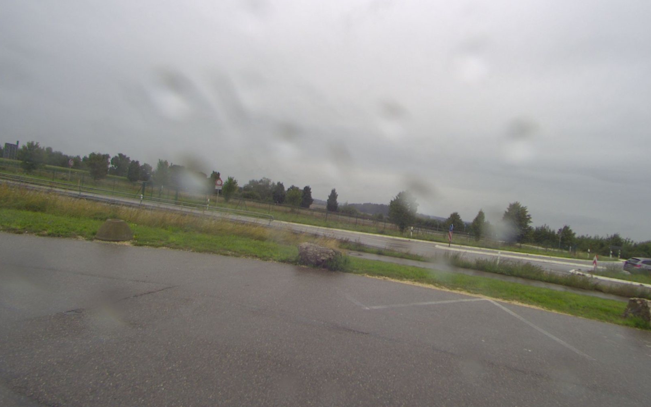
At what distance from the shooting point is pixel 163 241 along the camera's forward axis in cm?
967

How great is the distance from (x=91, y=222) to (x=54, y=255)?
4067 millimetres

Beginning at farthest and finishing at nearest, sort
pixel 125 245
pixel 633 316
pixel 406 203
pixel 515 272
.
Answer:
pixel 406 203 > pixel 515 272 > pixel 125 245 > pixel 633 316

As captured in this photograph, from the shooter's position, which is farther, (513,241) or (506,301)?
(513,241)

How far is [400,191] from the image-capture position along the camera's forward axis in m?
42.8

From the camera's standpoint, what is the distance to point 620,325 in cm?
670

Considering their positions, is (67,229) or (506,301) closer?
(506,301)

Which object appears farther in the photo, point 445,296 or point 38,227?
point 38,227

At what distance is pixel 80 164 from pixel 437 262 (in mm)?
34597

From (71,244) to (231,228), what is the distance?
5.39m

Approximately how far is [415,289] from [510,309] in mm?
1720

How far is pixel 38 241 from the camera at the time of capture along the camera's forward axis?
808 cm

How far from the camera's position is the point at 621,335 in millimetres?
5927

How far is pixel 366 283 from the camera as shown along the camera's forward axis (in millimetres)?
7739

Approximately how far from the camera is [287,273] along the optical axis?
7924 millimetres

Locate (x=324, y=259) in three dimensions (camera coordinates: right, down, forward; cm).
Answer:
(-2, 119, 870)

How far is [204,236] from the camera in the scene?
36.5 feet

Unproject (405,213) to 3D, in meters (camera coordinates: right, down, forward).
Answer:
(8.56, 1.07, 41.95)

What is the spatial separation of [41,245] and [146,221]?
4.08m

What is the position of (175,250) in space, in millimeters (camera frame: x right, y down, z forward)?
(-3277, 988, 8964)

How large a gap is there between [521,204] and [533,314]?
46.5 meters

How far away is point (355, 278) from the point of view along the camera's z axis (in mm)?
8077

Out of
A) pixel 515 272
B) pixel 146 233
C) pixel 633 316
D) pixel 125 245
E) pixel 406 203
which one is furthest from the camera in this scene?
pixel 406 203
